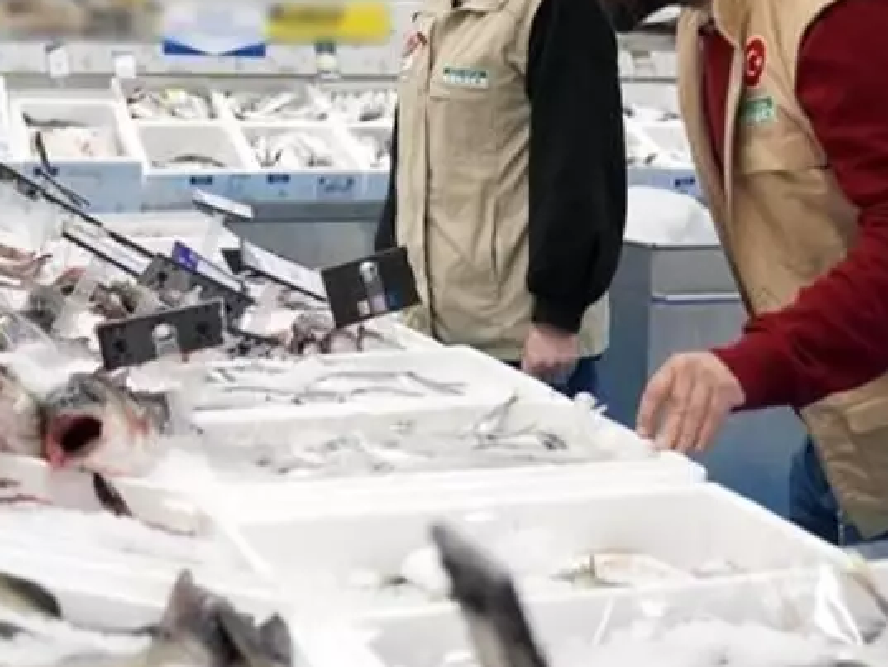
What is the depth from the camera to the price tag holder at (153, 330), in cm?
212.0
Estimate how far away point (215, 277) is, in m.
2.88
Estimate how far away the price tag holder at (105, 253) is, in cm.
297.7
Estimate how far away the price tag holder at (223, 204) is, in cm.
330.7
